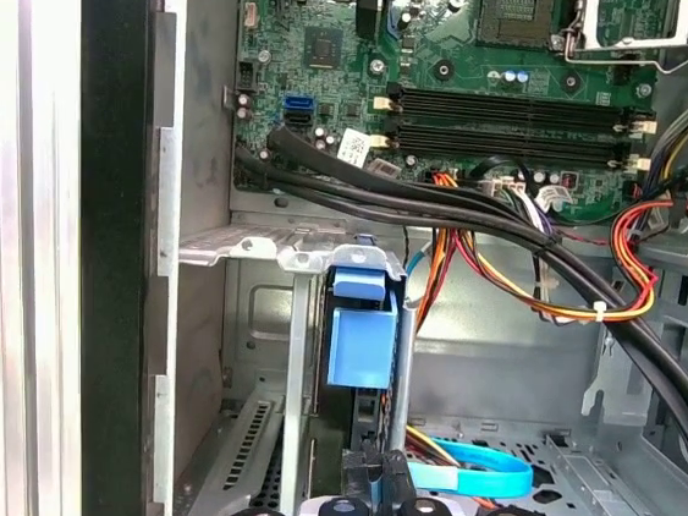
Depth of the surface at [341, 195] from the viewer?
Depth: 223 mm.
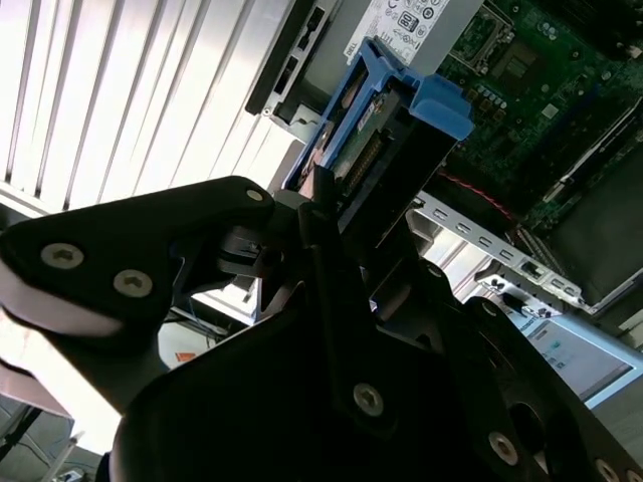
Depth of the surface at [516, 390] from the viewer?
Depth: 96 mm.
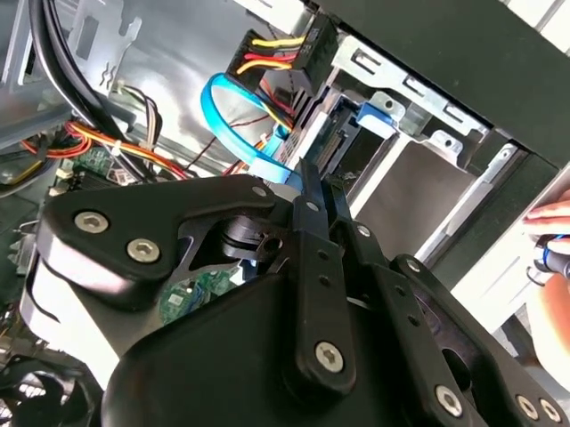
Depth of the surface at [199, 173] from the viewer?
Depth: 329 mm.
